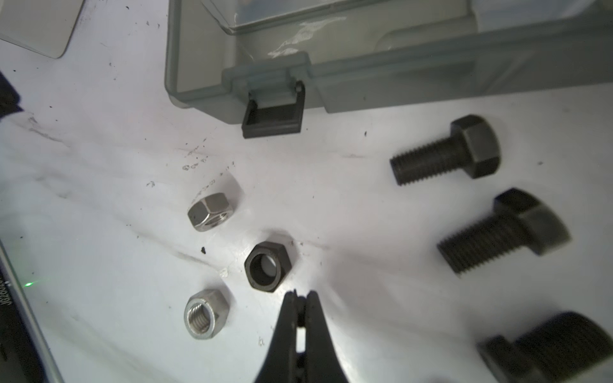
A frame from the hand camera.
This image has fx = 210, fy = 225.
Are the camera and pixel (467, 175) separated by more than 20 centimetres?
=> No
Tell me how far into the scene pixel (540, 324) sits, measured from the camera.
=> 9.6 centimetres
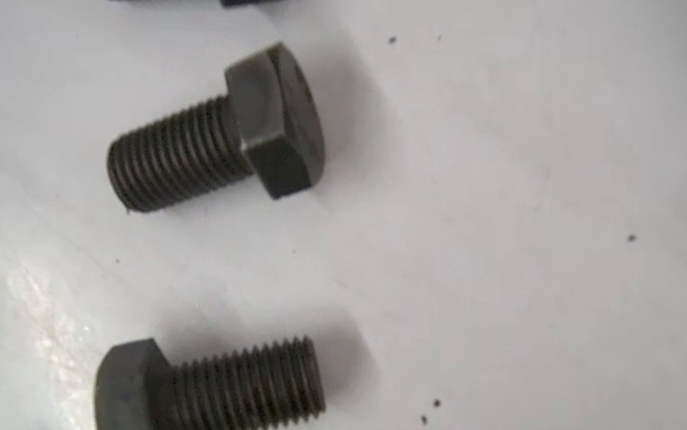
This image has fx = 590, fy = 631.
Are the camera and pixel (263, 311) separated by more than 9 centimetres?
=> Yes
Tell me how far into the scene pixel (442, 260) sits, measured from the camera.
=> 11.8 centimetres
